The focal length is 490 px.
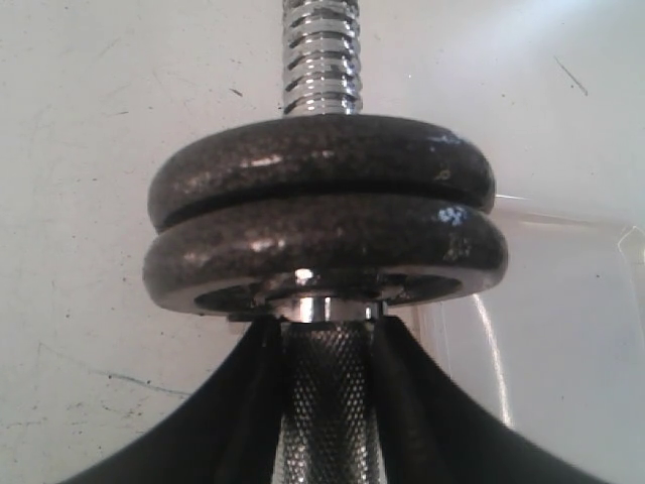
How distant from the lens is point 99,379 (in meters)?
0.13

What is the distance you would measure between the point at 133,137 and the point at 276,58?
0.07 metres

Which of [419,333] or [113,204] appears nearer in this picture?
[113,204]

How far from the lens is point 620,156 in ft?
1.02

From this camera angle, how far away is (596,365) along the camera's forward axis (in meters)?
0.24

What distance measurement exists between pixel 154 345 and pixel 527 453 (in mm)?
107

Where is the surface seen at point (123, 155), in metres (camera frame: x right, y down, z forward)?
(-0.060, -0.019, 0.152)

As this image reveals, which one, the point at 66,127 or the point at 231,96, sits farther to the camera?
the point at 231,96

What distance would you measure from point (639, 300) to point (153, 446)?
291 millimetres

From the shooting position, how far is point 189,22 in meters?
0.18

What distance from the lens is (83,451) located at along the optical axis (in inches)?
4.99

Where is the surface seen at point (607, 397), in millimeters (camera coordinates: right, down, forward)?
(139, 87, 244)

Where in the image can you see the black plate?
(323,161)

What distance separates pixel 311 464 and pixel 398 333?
0.092ft

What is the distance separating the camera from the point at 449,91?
0.24 meters

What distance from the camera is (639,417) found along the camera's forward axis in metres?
0.25

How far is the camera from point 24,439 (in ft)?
0.40

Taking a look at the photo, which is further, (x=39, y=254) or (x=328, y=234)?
(x=39, y=254)
